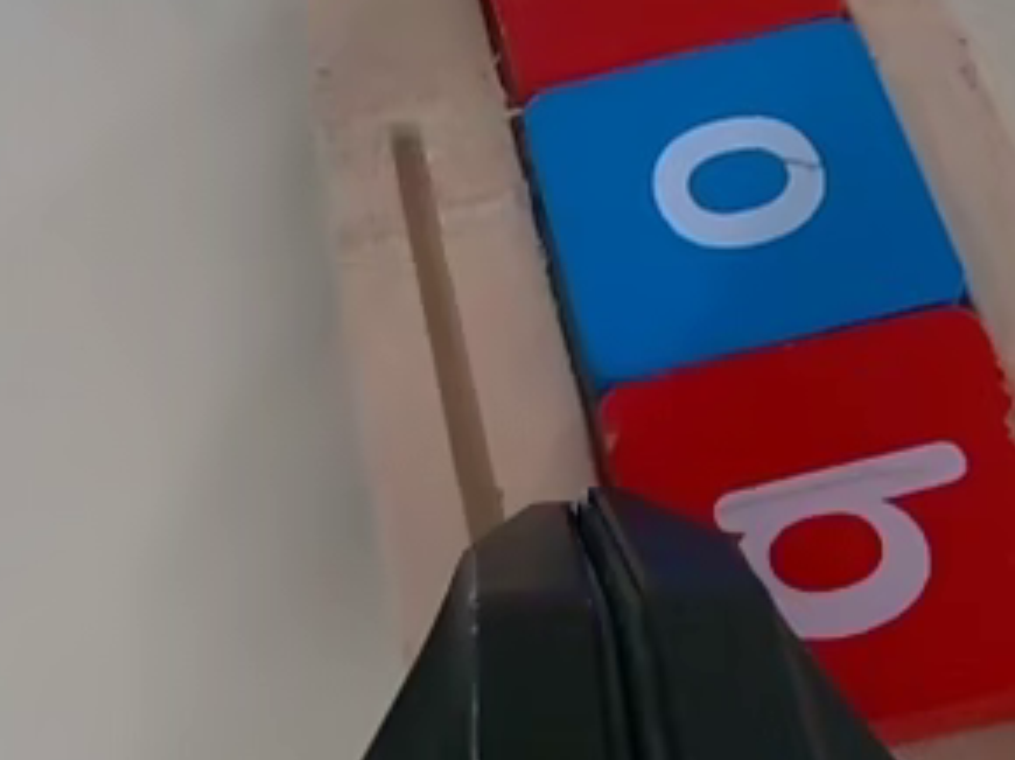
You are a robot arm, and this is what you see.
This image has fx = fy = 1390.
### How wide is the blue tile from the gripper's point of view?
Just about 31 mm.

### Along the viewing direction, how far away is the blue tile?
115 mm.

